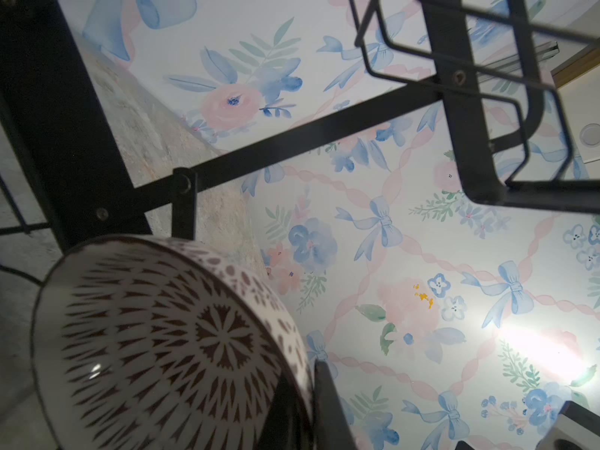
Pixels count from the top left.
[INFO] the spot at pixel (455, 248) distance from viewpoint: 68.1 cm
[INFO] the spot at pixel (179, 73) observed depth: 34.5 cm
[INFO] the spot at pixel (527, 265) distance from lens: 66.5 cm
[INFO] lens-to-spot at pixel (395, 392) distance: 67.9 cm
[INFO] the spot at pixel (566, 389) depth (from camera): 64.8 cm
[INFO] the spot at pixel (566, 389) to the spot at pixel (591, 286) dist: 26.9 cm
